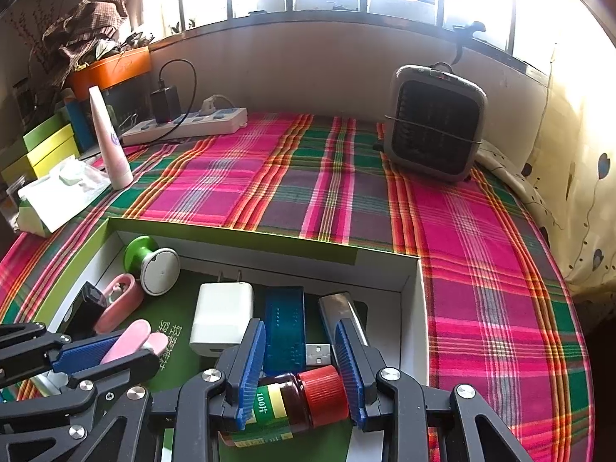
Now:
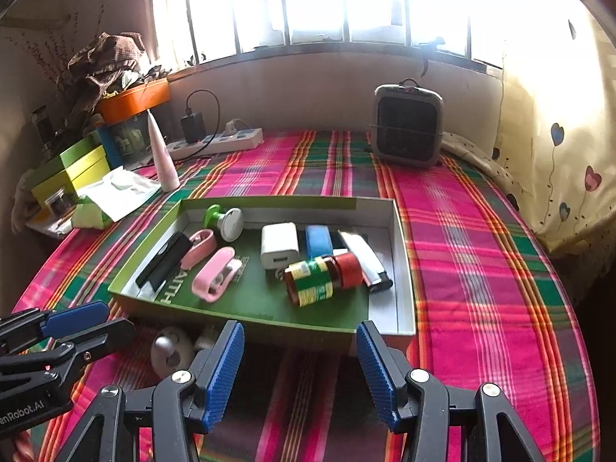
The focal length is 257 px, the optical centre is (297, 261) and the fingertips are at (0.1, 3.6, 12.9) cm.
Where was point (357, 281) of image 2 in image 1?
[336, 419]
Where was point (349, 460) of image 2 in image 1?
out of view
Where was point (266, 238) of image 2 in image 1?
[201, 312]
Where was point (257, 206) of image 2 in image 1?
[204, 240]
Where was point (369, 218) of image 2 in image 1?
[373, 278]
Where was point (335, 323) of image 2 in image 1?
out of view
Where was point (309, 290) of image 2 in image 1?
[251, 439]
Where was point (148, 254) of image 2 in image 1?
[71, 291]
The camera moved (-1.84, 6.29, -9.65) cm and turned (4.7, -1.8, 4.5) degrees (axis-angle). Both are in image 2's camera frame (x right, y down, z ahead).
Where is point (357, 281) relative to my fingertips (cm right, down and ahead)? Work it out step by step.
Match in image 1: (336, 419)
Lens distortion: too large to triangulate
Estimated depth ~ 18.8 cm
Right of the camera = (x - centre x) * depth / focal length = (357 - 297) * 18.8 / 257 = 4.4 cm
Down from the camera = (y - centre y) * depth / focal length = (281 - 261) * 18.8 / 257 = 1.5 cm
Offset = (right, down, depth) - fingertips = (4.4, 1.5, 18.8) - (0.1, 3.6, 12.9) = (4.3, -2.1, 5.9) cm
Would closing now pinch that exact spot? no
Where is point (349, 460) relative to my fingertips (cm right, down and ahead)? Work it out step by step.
Match in image 1: out of view, so can't triangulate
Estimated depth ~ 11.4 cm
Right of the camera ~ 3.0 cm
Down from the camera ~ 11.5 cm
Offset = (right, down, depth) - fingertips = (3.0, 11.5, 11.4) - (0.1, 3.6, 12.9) = (2.9, 7.9, -1.5) cm
Would closing now pinch that exact spot? no
